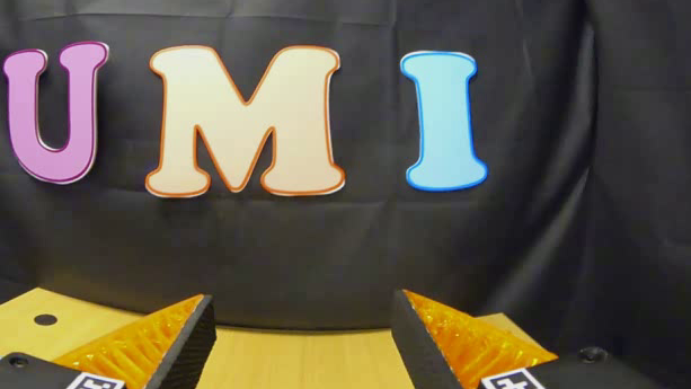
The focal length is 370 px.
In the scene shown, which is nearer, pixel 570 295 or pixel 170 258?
pixel 170 258

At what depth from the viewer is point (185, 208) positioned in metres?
0.615

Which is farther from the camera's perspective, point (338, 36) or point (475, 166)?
point (475, 166)

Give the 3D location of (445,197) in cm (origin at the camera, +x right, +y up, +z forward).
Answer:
(20.0, -1.2, 70.2)

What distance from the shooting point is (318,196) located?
2.149ft

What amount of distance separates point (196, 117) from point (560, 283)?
1.001m

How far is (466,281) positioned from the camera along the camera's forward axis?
756 millimetres

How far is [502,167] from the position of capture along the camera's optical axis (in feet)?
2.360

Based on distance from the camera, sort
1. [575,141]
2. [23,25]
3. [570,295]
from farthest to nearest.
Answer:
1. [570,295]
2. [575,141]
3. [23,25]

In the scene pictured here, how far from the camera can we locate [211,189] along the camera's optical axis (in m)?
0.618

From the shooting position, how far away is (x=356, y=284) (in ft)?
2.293

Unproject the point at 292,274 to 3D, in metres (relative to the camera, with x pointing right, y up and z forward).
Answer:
(-0.097, -0.177, 0.675)

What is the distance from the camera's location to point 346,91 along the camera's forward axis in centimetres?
64.6

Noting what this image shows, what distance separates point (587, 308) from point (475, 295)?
1.282 feet

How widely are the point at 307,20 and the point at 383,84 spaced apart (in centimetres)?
20.5

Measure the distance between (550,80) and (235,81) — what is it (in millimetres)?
710

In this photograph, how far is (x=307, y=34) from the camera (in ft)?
2.025

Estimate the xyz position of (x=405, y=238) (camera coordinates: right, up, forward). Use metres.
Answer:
(0.117, -0.099, 0.697)

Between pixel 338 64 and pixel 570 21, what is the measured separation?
661 millimetres

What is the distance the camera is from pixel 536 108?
72.1cm

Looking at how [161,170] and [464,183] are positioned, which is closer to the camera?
[161,170]

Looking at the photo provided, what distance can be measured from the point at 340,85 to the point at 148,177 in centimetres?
40.9

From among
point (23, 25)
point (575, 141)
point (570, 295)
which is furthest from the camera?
point (570, 295)
